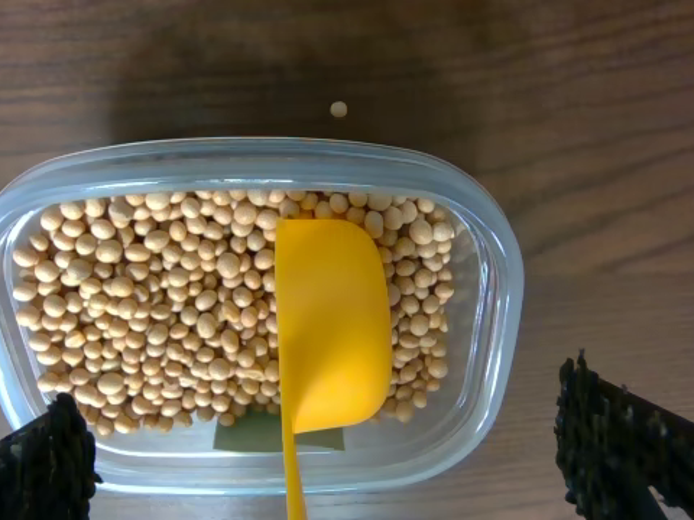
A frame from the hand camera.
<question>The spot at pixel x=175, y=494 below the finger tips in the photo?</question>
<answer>Yes.</answer>
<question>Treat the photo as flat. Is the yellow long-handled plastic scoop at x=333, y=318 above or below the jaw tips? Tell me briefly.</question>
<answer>The yellow long-handled plastic scoop at x=333, y=318 appears above the jaw tips in the photo.</answer>
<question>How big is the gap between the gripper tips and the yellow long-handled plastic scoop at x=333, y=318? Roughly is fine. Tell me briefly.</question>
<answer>About 4 cm straight-line.</answer>
